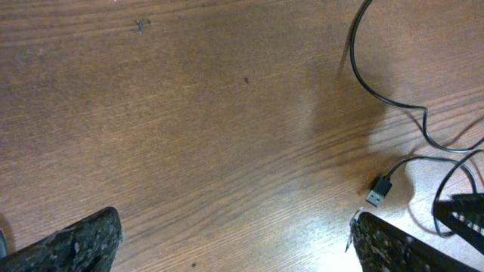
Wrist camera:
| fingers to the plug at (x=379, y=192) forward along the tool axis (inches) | 4.8 |
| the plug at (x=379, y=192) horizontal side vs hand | right |
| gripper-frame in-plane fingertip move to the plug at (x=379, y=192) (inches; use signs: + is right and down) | 5.3, 3.3 |
